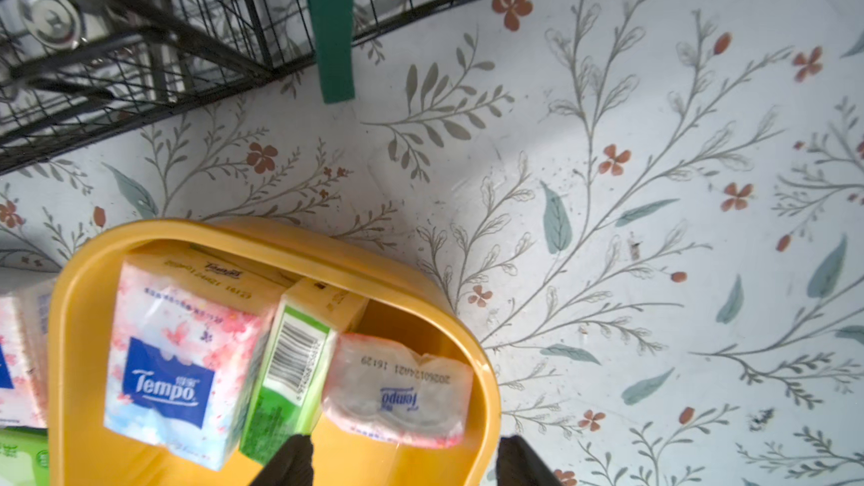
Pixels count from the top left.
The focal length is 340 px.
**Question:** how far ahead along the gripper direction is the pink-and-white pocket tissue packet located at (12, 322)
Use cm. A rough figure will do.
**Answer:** 7 cm

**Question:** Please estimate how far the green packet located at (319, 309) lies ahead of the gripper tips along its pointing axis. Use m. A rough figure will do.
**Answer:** 0.05 m

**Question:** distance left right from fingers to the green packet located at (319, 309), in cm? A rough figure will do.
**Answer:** left 4 cm

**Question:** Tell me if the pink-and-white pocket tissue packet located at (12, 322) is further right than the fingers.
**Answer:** no

